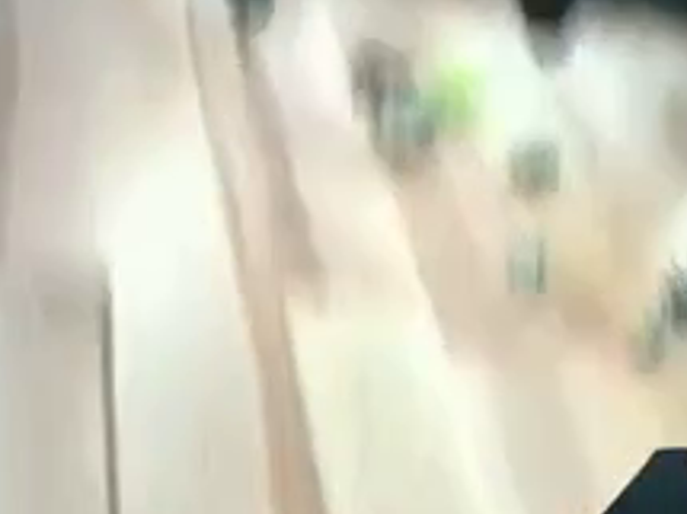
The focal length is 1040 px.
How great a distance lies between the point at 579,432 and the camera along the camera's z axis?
11.21 inches

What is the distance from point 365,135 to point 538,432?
144 millimetres

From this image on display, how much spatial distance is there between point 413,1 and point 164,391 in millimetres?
283

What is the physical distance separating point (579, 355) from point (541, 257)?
46 millimetres

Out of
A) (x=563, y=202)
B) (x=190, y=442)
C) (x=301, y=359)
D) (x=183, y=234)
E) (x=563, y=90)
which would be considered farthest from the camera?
(x=563, y=90)

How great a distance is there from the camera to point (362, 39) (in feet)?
1.461

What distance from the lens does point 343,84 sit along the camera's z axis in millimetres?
410

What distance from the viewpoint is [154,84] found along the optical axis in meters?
0.373

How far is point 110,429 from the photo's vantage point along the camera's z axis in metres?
0.250

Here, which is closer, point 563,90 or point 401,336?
point 401,336

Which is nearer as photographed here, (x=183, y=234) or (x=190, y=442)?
(x=190, y=442)

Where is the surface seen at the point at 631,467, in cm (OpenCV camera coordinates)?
(8.0, 5.9, 27.9)

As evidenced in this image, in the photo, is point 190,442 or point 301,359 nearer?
point 190,442

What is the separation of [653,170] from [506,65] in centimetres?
8.5

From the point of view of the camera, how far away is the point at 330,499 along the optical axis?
247 millimetres

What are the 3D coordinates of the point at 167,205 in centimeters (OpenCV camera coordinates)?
(-4.7, -1.4, 32.2)

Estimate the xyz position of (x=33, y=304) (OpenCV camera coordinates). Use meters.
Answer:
(-0.071, 0.012, 0.276)

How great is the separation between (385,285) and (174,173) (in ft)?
0.236

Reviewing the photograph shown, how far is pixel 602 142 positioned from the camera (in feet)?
1.426

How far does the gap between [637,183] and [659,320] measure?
97mm

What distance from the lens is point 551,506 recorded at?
0.260 m

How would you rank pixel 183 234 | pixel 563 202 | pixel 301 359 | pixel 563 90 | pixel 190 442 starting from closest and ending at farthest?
pixel 190 442 → pixel 301 359 → pixel 183 234 → pixel 563 202 → pixel 563 90

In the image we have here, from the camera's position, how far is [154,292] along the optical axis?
0.954ft
